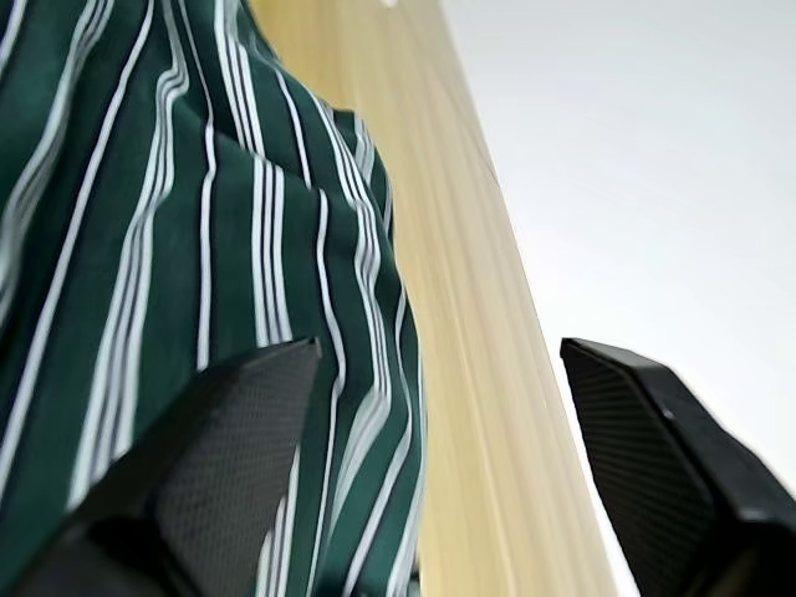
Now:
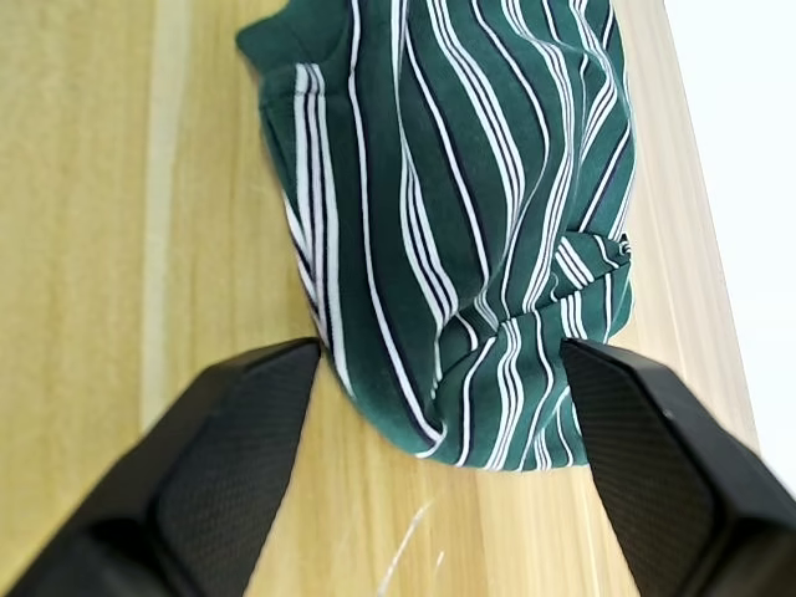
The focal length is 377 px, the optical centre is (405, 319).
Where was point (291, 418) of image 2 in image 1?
on the gripper
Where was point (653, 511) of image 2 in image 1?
on the gripper
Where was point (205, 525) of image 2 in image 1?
on the gripper
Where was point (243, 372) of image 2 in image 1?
on the gripper
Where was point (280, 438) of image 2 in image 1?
on the gripper
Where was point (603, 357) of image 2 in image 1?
on the gripper
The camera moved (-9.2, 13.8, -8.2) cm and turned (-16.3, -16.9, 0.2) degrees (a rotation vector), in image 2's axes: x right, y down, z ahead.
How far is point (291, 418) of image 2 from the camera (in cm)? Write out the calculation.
Match in image 1: it moves with the camera, so can't triangulate
Depth ≈ 8.7 cm
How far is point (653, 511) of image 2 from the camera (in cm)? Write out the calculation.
Match in image 1: it moves with the camera, so can't triangulate
Depth ≈ 6.2 cm
